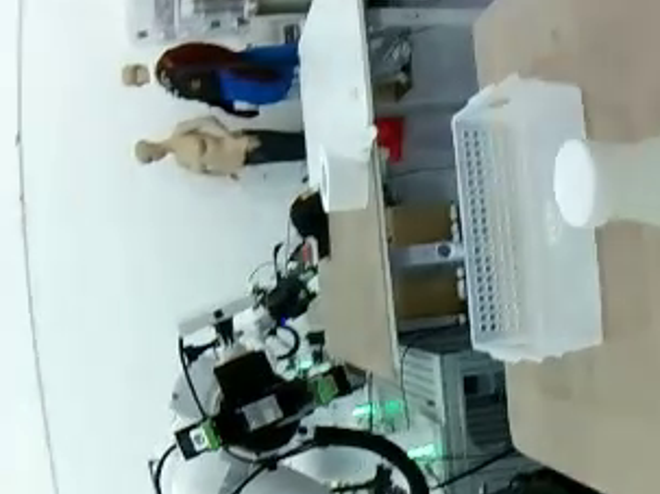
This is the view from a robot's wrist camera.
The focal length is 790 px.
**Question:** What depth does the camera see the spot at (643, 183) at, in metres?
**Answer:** ~0.39 m

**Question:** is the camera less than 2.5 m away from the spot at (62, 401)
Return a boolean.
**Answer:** False

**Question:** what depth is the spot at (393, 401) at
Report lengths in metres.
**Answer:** ~2.40 m

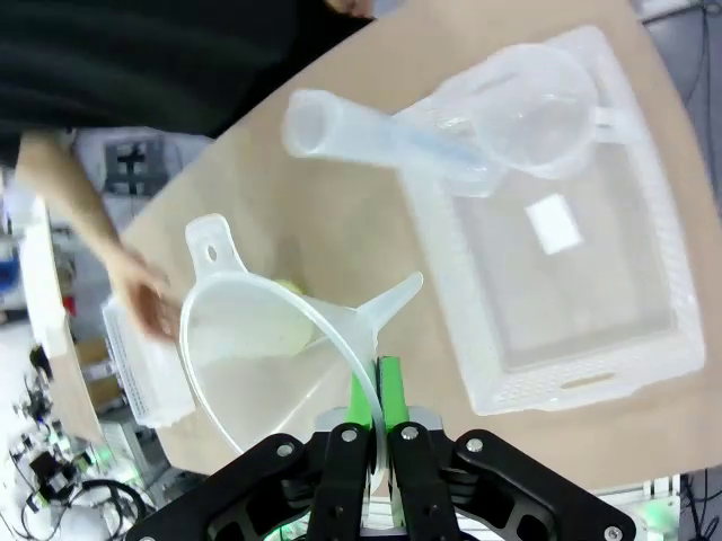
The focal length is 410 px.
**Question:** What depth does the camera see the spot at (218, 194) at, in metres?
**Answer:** ~0.63 m

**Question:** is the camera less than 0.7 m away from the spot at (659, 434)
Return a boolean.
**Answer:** True

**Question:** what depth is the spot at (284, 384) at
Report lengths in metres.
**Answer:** ~0.19 m

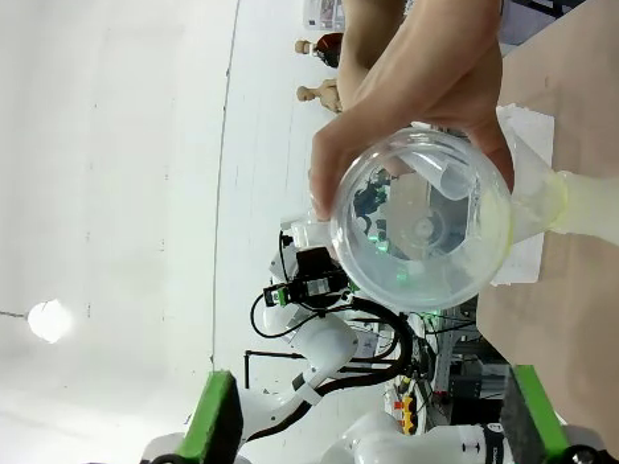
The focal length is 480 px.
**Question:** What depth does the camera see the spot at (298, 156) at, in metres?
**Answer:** ~4.81 m

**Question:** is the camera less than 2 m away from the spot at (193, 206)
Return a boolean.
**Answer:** False

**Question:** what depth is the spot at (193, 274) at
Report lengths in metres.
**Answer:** ~4.86 m

